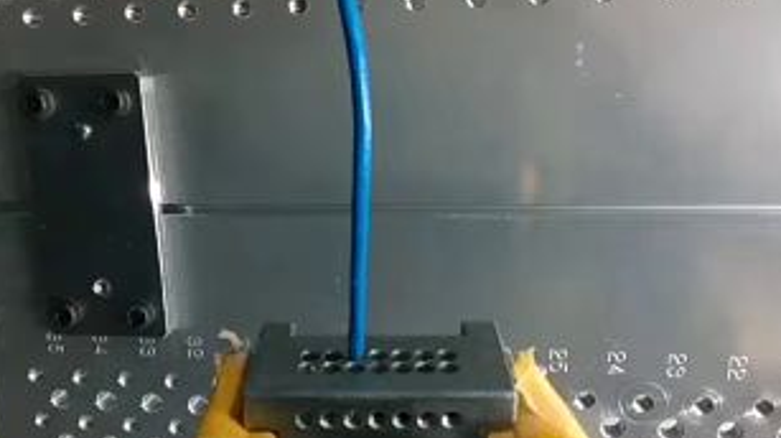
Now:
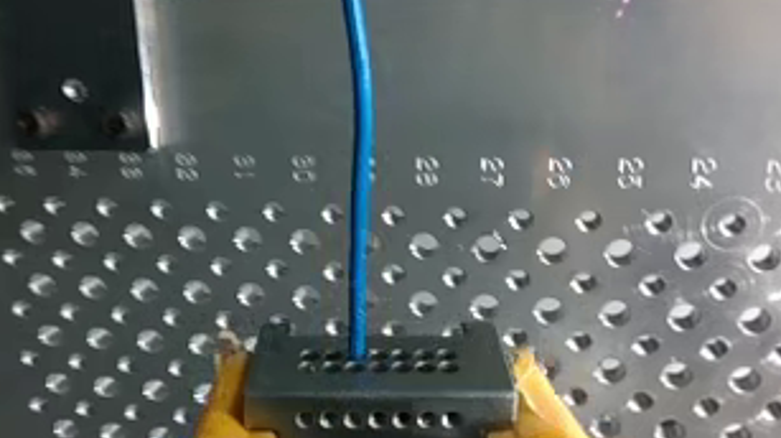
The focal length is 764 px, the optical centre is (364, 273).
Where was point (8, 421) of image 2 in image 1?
out of view
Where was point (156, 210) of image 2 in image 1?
[168, 381]
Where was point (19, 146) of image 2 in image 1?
[51, 330]
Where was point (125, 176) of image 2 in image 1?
[143, 354]
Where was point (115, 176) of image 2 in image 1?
[134, 354]
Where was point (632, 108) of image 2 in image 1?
[561, 310]
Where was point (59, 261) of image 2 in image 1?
[83, 423]
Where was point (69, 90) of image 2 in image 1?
[98, 287]
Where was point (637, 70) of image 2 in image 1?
[563, 281]
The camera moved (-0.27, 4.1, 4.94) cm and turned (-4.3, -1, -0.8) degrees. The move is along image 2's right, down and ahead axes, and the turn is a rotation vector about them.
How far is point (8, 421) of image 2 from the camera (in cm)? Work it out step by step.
Match in image 1: out of view, so can't triangulate
Depth by eye ≈ 30.5 cm
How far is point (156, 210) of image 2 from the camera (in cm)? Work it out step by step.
Match in image 1: (168, 381)
Lens distortion: small
Corrected for the turn = (168, 381) rotated by (4.3, 1, 0.8) degrees = (183, 320)
Disparity in y = 320 − 210 = 110 px
Pixels from centre = 320 − 273 = 47 px
Depth = (focal length × move down − pixels from centre × move ahead) / disparity = (764 × 4.1 − 47 × 4.94) / 110 = (3132.4 − 232.18) / 110 = 2900.22 / 110 = 26.4 cm
